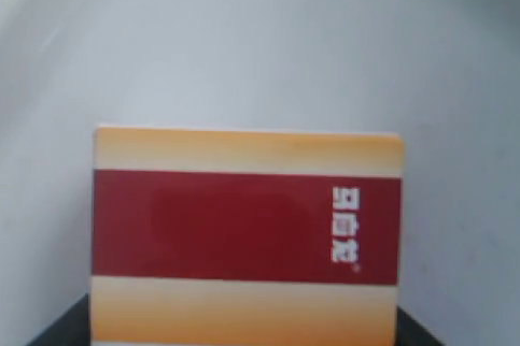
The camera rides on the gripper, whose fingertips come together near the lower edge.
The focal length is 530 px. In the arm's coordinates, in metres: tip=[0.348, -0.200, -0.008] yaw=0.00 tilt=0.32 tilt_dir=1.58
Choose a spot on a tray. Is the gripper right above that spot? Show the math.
Tray: pixel (271, 46)
Going straight down, the gripper lands at: (245, 334)
Offset right in the image ≈ 0.006 m
Offset up in the image ≈ 0.067 m
Image right, in the arm's axes = (cos(yaw), sin(yaw)) = (cos(0.00), sin(0.00)) = (1.000, 0.000)
Image up, in the arm's axes = (-sin(yaw), cos(yaw)) = (0.000, 1.000)
Move = offset right × image right + offset up × image up = 0.006 × (1.000, 0.000) + 0.067 × (0.000, 1.000) = (0.006, 0.067) m
New position = tip + move = (0.348, -0.200) + (0.006, 0.067) = (0.354, -0.133) m
Length of the move = √(0.006² + 0.067²) = 0.067 m
Lined up (within 0.02 m)? 0.067 ≥ 0.02, so no
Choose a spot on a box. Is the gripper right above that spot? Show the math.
Box: pixel (246, 238)
Going straight down, the gripper lands at: (245, 334)
Offset right in the image ≈ -0.001 m
Offset up in the image ≈ 0.024 m
Image right, in the arm's axes = (cos(yaw), sin(yaw)) = (cos(0.00), sin(0.00)) = (1.000, 0.000)
Image up, in the arm's axes = (-sin(yaw), cos(yaw)) = (0.000, 1.000)
Move = offset right × image right + offset up × image up = -0.001 × (1.000, 0.000) + 0.024 × (0.000, 1.000) = (-0.001, 0.024) m
New position = tip + move = (0.348, -0.200) + (-0.001, 0.024) = (0.347, -0.176) m
Length of the move = √((-0.001)² + 0.024²) = 0.024 m
Lined up (within 0.02 m)? 0.024 ≥ 0.02, so no
